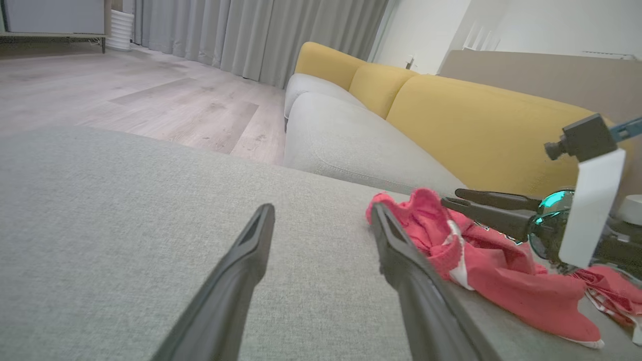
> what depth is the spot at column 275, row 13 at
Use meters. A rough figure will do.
3.0
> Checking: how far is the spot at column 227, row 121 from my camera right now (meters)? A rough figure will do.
1.6
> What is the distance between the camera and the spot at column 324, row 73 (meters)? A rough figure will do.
2.6
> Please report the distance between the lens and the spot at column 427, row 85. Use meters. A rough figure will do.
1.3
